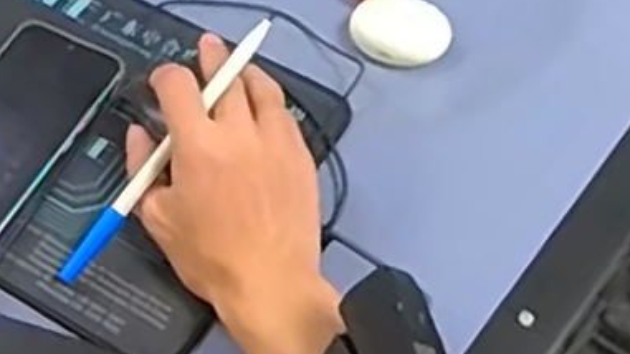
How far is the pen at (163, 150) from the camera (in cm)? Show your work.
Opposite edges: (267, 19), (63, 282)
Physical span parallel to the image plane ~ 17.6 cm
Span in pixels = sqrt((267 - 63)**2 + (282 - 19)**2) = 333 px
Focal length ~ 960 px
Depth = focal length * physical span / span in pixels = 960 * 17.6 / 333 = 50.7 cm
